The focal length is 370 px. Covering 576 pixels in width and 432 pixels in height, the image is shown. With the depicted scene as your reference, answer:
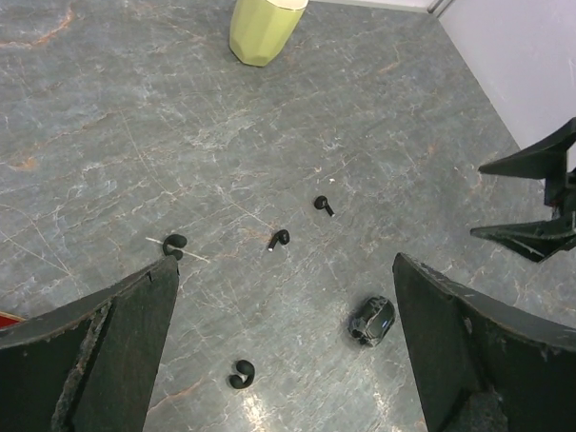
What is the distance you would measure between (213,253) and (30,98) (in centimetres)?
25.2

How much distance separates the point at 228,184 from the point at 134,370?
350mm

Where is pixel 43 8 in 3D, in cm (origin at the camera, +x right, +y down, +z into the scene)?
(-29.0, -24.7, 43.8)

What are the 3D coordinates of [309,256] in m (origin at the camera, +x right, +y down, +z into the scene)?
(0.026, 0.049, 0.452)

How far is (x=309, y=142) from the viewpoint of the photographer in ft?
1.73

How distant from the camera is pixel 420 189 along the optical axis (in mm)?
584

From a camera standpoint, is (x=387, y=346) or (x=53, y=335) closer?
(x=53, y=335)

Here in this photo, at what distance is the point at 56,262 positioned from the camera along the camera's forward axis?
339 mm

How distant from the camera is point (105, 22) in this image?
1.527ft

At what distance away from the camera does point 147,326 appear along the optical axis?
11.7 cm

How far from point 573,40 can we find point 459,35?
234mm

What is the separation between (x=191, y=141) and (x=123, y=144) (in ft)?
0.25

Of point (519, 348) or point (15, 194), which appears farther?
point (15, 194)

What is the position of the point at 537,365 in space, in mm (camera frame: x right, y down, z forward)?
(44, 26, 65)

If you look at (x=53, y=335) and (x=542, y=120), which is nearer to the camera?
(x=53, y=335)

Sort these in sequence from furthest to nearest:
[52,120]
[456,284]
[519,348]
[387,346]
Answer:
1. [387,346]
2. [52,120]
3. [456,284]
4. [519,348]

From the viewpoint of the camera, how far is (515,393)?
2.80 inches

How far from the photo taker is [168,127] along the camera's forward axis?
0.44m

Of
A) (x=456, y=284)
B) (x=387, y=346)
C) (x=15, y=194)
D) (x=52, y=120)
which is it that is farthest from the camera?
(x=387, y=346)

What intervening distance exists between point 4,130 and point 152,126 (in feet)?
0.47

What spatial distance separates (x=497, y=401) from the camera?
77 mm

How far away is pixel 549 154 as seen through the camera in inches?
16.65

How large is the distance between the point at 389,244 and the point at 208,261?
252mm
